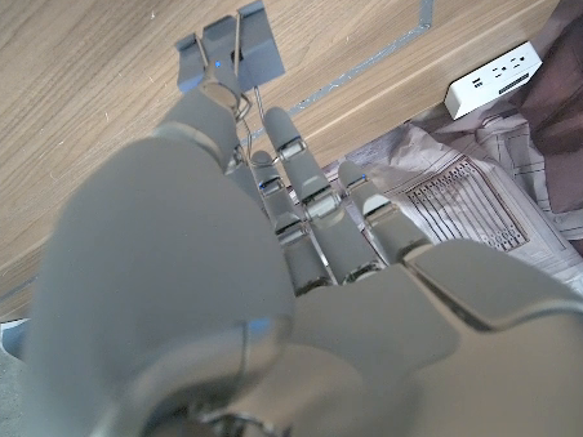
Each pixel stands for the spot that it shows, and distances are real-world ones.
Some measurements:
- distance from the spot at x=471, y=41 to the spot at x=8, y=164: 64.2 centimeters
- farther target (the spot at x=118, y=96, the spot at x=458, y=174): the spot at x=458, y=174
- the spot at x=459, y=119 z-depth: 59.9 centimeters
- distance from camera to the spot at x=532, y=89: 57.6 centimeters
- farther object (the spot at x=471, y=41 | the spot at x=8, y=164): the spot at x=471, y=41
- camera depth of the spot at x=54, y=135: 31.4 centimeters
